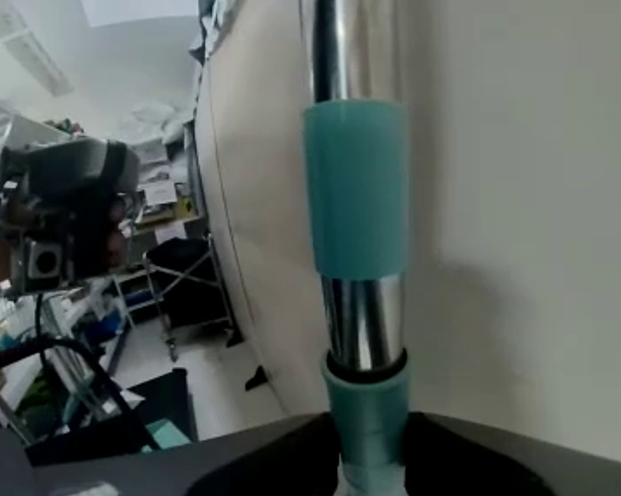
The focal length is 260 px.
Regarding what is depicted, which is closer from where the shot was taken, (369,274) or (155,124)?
(369,274)

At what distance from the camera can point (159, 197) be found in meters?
2.709

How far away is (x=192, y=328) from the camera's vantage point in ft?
6.955

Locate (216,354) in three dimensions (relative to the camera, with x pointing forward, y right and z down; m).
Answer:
(1.826, -0.710, 0.750)

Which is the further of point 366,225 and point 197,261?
point 197,261

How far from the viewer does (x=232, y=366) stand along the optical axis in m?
1.621

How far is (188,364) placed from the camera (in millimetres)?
1765

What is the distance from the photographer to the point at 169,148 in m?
2.694

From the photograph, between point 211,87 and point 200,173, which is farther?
point 200,173

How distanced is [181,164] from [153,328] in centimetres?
172.1

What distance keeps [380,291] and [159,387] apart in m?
1.668

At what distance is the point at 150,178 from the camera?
267.6 cm

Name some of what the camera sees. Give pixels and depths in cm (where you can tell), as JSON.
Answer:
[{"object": "matte teal sleeve", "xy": [355, 187], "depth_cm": 6.7}, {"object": "ribbed teal collar", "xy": [371, 446]}]

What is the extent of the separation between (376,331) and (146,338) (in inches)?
115.99

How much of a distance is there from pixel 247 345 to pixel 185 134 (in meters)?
1.481

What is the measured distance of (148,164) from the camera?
8.697 ft

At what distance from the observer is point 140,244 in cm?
267.5

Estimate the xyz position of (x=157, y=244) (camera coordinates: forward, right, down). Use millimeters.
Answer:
(2725, -1627, -70)
